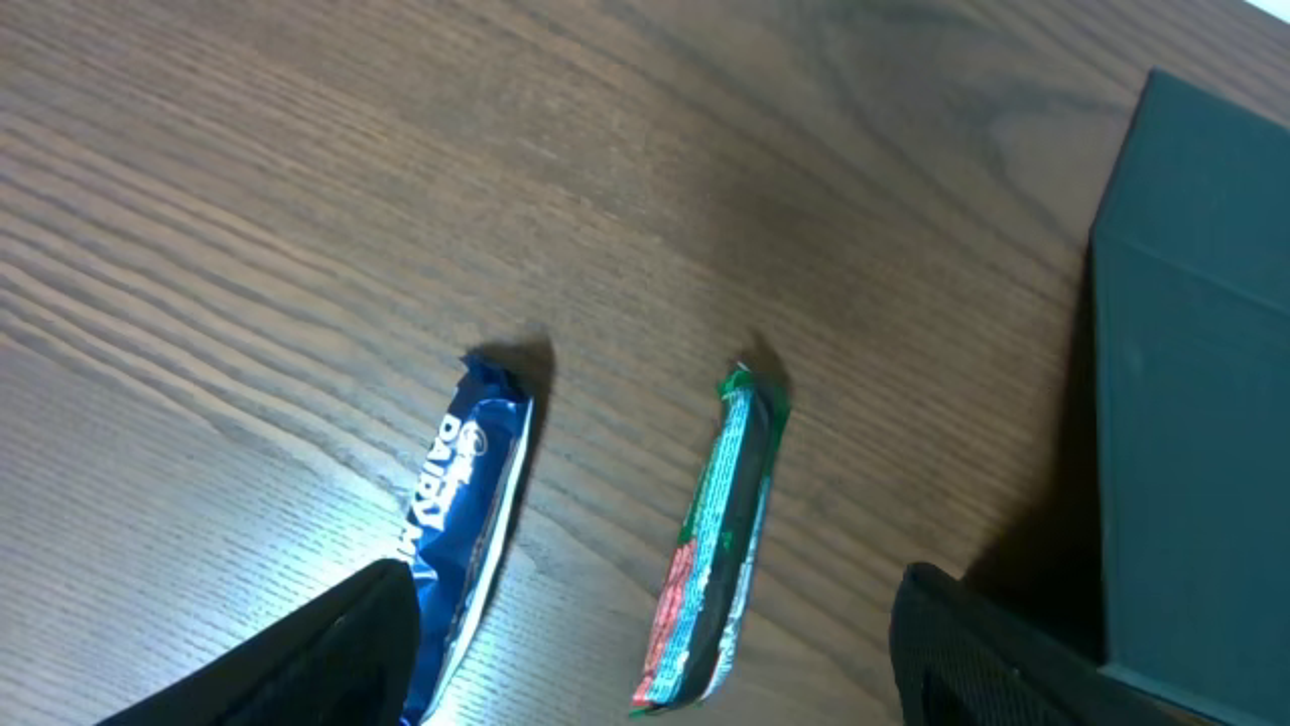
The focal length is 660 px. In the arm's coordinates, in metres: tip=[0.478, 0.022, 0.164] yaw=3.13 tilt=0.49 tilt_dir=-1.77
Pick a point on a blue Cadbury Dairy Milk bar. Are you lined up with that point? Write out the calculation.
Blue Cadbury Dairy Milk bar: at (464, 497)
Where the gripper would land: (604, 458)
Offset right in the picture: about -0.052 m
Offset up in the picture: about -0.012 m
Picture right, in the arm's axes = (cos(yaw), sin(yaw)) = (cos(3.13), sin(3.13)) = (-1.000, 0.012)
Picture up, in the arm's axes = (-sin(yaw), cos(yaw)) = (-0.012, -1.000)
Move = offset right * picture right + offset up * picture up = -0.052 * (-1.000, 0.012) + (-0.012) * (-0.012, -1.000) = (0.052, 0.011) m
New position = tip + move = (0.478, 0.022) + (0.052, 0.011) = (0.530, 0.033) m
Length of the move = sqrt(0.052^2 + 0.011^2) = 0.053 m
Lined up (within 0.02 m)? 0.053 >= 0.02, so no
